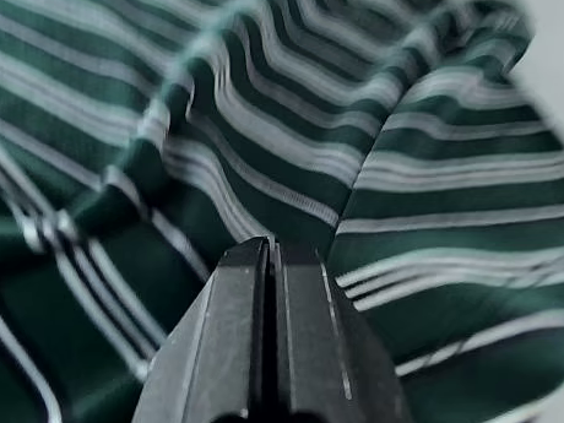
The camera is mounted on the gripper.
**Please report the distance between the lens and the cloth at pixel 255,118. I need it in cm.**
14.6 cm

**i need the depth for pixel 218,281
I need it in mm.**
67 mm

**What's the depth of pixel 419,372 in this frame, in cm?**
8.6 cm

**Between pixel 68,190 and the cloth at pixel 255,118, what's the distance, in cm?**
7.2 cm

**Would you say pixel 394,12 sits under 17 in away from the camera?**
Yep

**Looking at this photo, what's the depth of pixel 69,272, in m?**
0.091 m

